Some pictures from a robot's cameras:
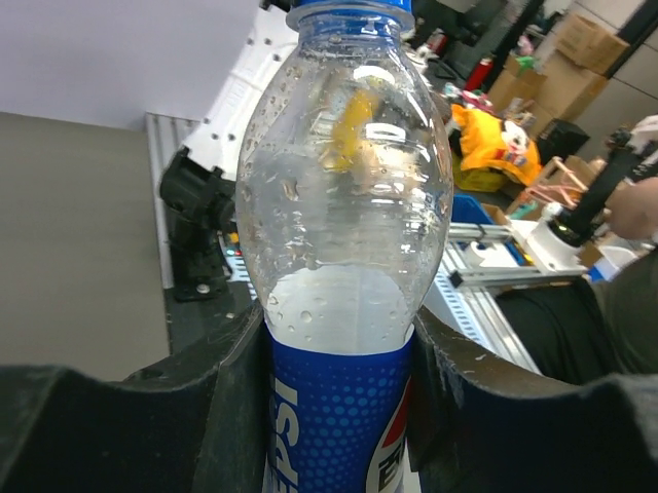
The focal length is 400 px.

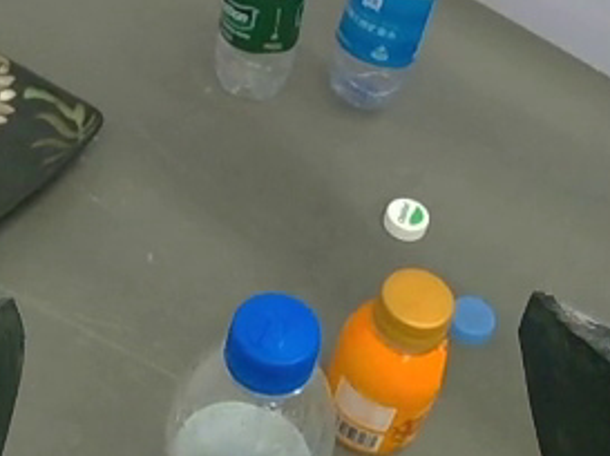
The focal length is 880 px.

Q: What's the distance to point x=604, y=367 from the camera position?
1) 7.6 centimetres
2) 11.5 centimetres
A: 2) 11.5 centimetres
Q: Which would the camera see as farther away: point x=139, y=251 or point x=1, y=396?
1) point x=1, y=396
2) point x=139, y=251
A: 2) point x=139, y=251
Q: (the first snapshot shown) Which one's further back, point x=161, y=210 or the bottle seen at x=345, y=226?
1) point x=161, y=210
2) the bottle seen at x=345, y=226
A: 1) point x=161, y=210
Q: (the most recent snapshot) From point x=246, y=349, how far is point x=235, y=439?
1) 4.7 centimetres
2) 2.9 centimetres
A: 1) 4.7 centimetres
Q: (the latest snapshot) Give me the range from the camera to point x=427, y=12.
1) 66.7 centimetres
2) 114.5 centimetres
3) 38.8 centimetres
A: 1) 66.7 centimetres
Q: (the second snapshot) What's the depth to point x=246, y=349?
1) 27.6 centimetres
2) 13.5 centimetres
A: 1) 27.6 centimetres
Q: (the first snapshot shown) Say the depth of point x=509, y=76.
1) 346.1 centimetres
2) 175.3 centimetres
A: 1) 346.1 centimetres
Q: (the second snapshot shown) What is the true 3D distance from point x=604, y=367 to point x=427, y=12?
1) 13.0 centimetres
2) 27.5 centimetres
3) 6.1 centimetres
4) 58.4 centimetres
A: 4) 58.4 centimetres
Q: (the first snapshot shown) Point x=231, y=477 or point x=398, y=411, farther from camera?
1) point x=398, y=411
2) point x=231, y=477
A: 1) point x=398, y=411
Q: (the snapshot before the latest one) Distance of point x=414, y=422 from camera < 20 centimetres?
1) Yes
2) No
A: 1) Yes
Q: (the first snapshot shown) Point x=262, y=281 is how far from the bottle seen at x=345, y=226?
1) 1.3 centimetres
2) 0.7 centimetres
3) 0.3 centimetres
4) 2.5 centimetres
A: 4) 2.5 centimetres
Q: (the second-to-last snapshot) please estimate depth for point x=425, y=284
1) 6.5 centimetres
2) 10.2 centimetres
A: 2) 10.2 centimetres
